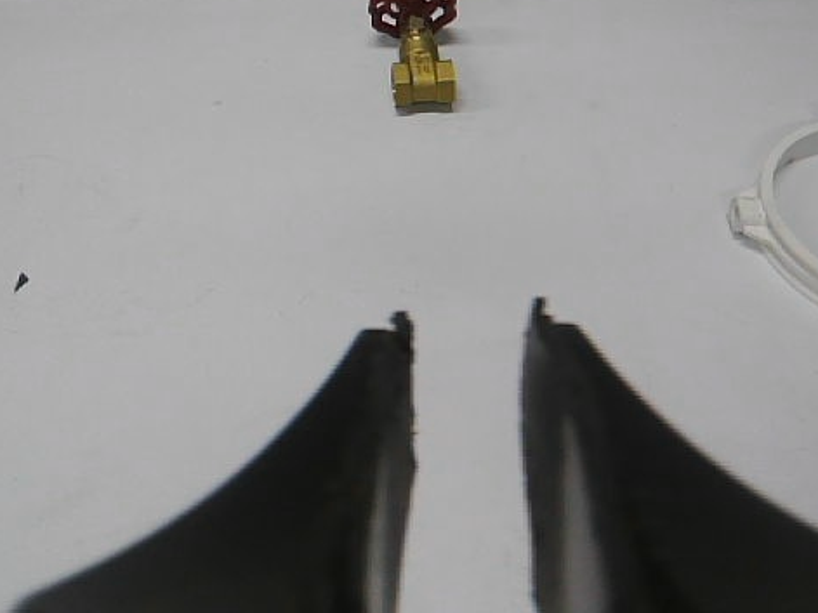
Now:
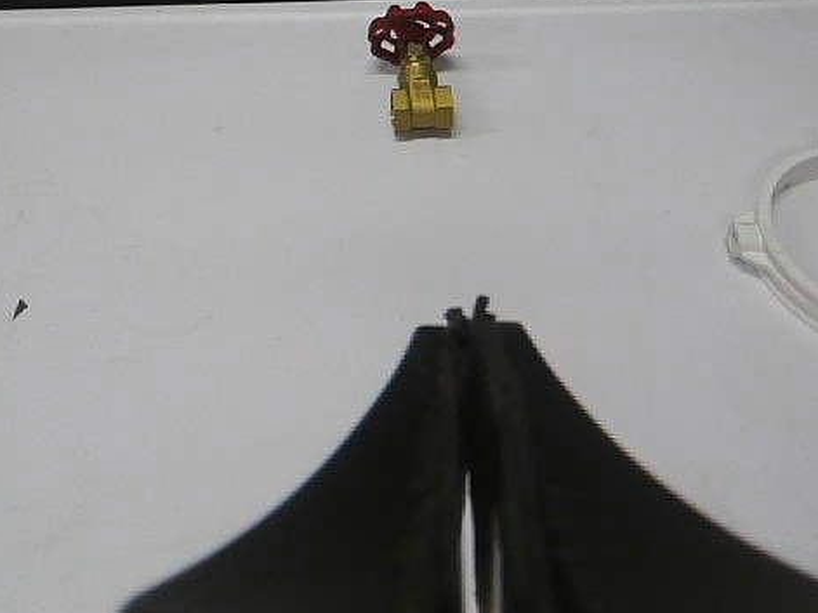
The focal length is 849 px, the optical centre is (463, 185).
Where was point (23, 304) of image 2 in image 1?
[24, 278]
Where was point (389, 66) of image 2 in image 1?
[390, 40]
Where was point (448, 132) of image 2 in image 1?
[450, 107]
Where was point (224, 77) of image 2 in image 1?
[224, 50]
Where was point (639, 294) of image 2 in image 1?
[641, 269]
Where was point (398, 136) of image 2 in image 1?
[399, 110]
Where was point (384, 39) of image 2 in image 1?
[385, 12]
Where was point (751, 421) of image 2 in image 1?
[751, 395]
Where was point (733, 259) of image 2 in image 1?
[735, 234]
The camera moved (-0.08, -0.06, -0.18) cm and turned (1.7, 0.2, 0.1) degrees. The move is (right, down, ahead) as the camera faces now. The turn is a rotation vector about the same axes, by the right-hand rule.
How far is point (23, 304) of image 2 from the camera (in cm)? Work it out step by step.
Same point in image 1: (24, 278)
Lens distortion: small
Without the rotation = (24, 278) rotated by (-1.7, -0.2, -0.1) degrees = (19, 305)
Parallax in x = 19 − 23 = -4 px, too small to triangulate
Estimated depth ≈ 39.2 cm
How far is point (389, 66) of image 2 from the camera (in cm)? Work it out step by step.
Same point in image 1: (390, 40)
Lens distortion: small
Without the rotation = (390, 40) rotated by (-1.7, -0.2, -0.1) degrees = (387, 66)
Parallax in x = 387 − 389 = -2 px, too small to triangulate
Estimated depth ≈ 52.4 cm
